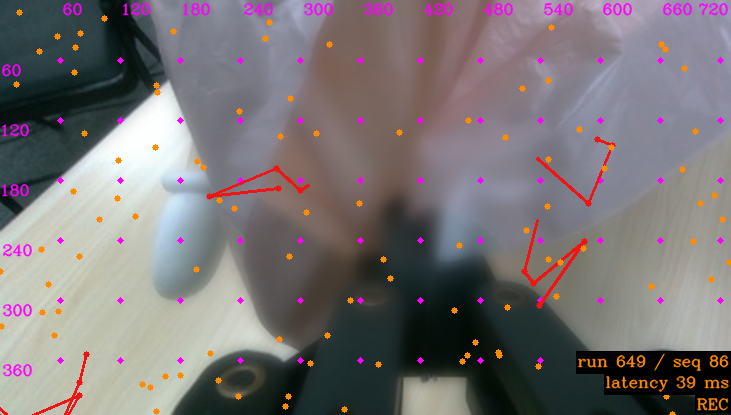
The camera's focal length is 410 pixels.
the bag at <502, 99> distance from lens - 83 mm
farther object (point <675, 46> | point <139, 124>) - point <139, 124>
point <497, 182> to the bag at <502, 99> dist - 17 mm
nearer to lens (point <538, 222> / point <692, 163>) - point <538, 222>
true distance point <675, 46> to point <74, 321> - 411 mm
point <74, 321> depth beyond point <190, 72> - 256 mm
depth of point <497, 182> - 82 mm
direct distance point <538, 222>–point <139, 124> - 460 mm
